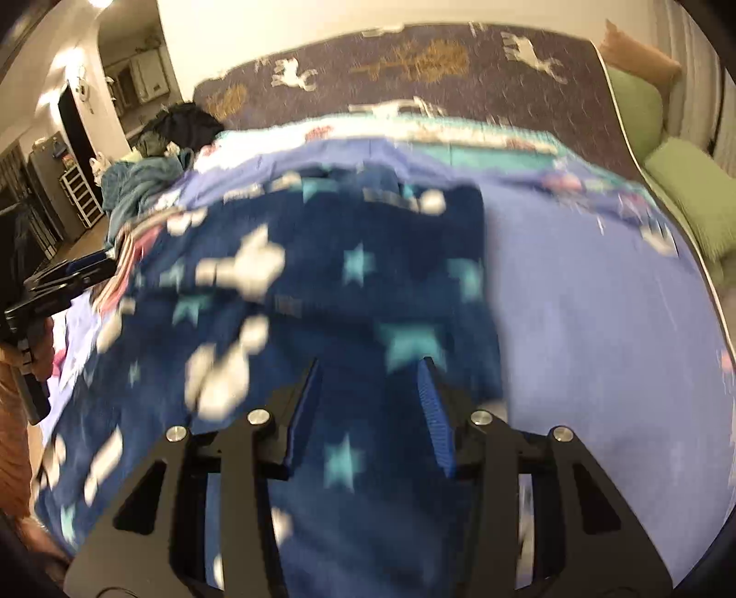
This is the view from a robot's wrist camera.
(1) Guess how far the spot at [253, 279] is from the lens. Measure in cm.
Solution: 20.4 cm
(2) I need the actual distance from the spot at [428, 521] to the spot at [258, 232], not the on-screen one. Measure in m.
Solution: 0.250 m
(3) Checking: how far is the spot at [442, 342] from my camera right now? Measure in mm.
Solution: 169 mm
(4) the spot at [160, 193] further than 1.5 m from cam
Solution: no
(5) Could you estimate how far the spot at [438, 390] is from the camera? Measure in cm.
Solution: 9.0 cm
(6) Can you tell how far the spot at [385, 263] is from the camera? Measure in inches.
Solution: 8.0 in
